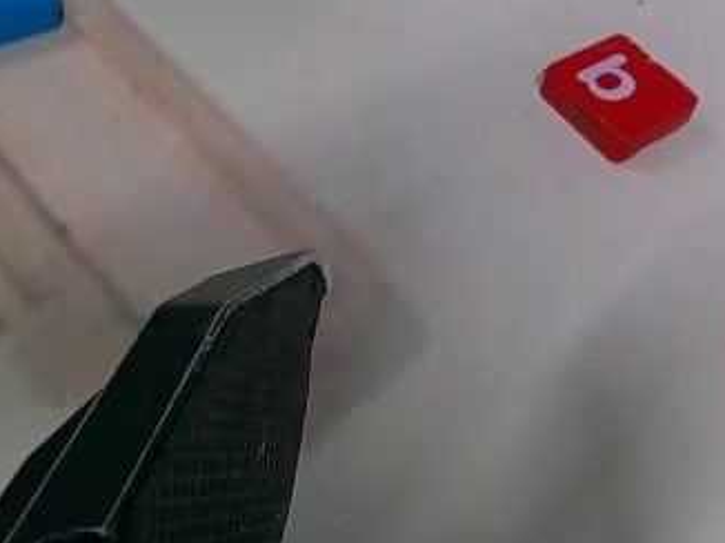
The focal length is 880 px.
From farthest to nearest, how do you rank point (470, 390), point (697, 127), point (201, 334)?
point (697, 127), point (470, 390), point (201, 334)

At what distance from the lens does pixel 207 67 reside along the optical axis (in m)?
0.213

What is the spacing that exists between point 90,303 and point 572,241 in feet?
0.340

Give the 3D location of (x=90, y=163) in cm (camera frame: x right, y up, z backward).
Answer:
(-5.8, 2.4, -19.6)

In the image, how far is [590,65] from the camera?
0.221 metres

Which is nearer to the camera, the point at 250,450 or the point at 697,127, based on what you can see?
the point at 250,450

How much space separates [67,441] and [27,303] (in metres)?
0.116

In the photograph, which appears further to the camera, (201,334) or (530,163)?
(530,163)

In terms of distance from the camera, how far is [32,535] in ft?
0.202

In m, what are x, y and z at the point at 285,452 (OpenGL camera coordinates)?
(-0.008, -0.018, -0.092)

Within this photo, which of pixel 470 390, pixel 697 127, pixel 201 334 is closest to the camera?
pixel 201 334

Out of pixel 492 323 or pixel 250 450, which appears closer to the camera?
pixel 250 450

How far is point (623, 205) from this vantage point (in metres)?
0.207

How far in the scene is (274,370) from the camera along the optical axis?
9.0cm

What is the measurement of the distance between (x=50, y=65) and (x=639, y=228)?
0.143 meters

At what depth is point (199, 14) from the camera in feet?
0.732

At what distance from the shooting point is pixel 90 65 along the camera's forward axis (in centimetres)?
21.1

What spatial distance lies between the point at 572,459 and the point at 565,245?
0.053 metres

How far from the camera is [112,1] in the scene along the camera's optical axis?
0.722 feet

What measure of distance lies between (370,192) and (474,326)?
4.0cm

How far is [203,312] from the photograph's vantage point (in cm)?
8.0

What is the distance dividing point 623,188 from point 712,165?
30 mm

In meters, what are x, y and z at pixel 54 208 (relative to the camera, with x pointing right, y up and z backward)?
(-0.063, 0.013, -0.189)
